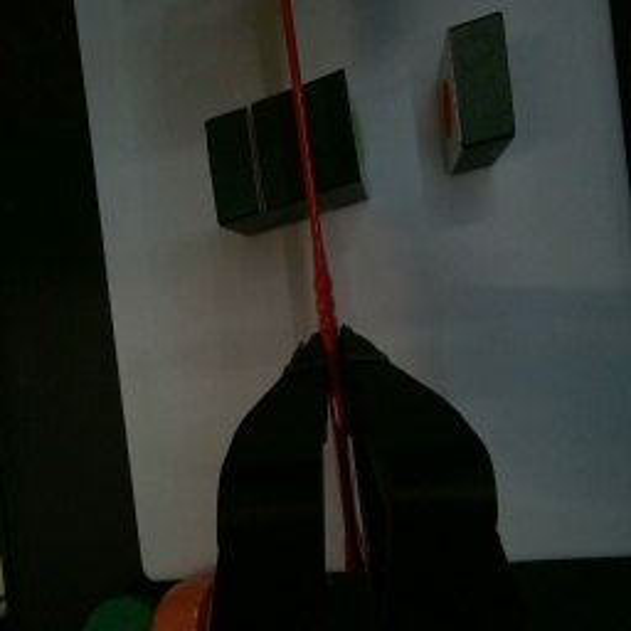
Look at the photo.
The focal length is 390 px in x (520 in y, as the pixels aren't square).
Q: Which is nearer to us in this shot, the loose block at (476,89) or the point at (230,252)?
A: The loose block at (476,89) is the nearer one.
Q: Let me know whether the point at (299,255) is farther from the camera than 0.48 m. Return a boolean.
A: false
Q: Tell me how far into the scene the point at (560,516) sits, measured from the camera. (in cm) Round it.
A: Somewhere near 19 cm.
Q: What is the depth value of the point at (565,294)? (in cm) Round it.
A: Close to 18 cm.
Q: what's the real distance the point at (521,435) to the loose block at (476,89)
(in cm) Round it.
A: I get 12 cm.
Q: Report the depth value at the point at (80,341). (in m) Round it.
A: The camera is 0.24 m from the point at (80,341).
